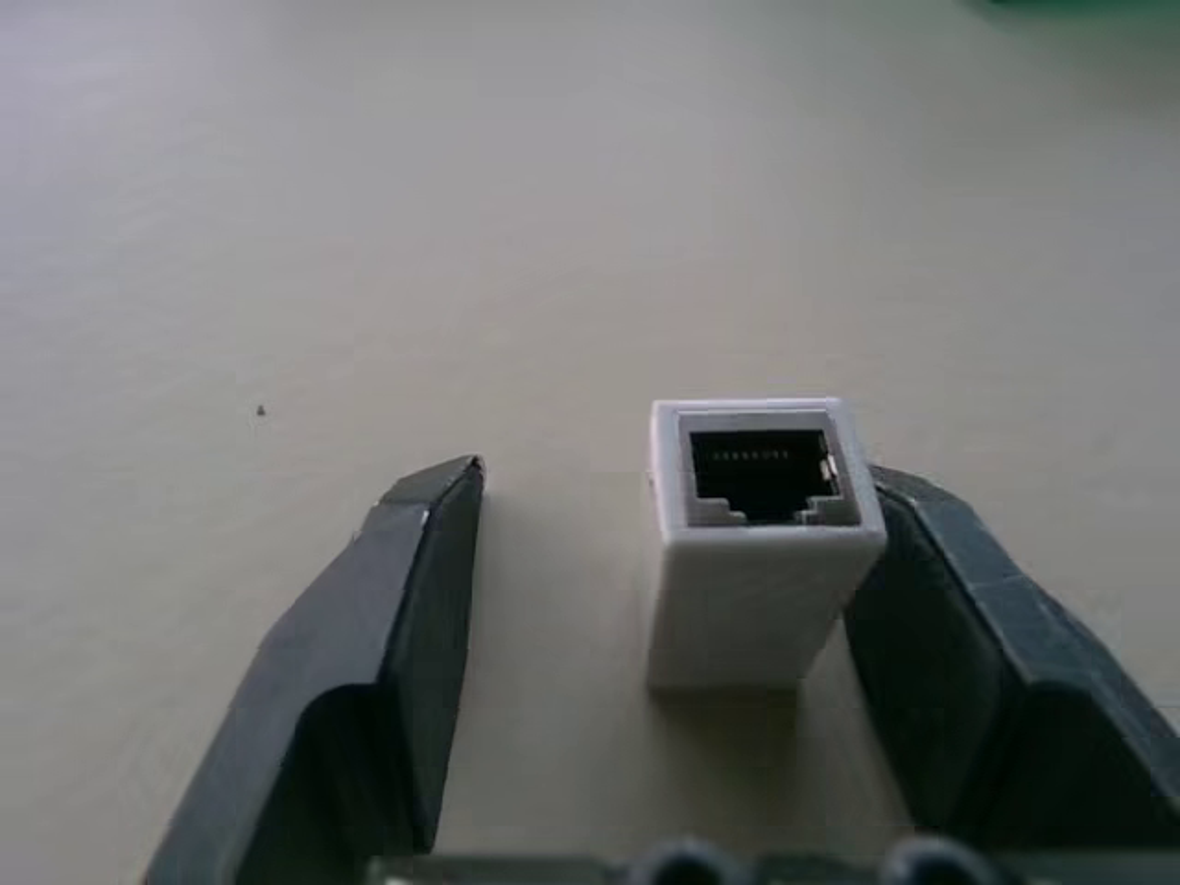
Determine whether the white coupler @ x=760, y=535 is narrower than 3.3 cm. yes
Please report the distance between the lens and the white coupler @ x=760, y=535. about 3 in
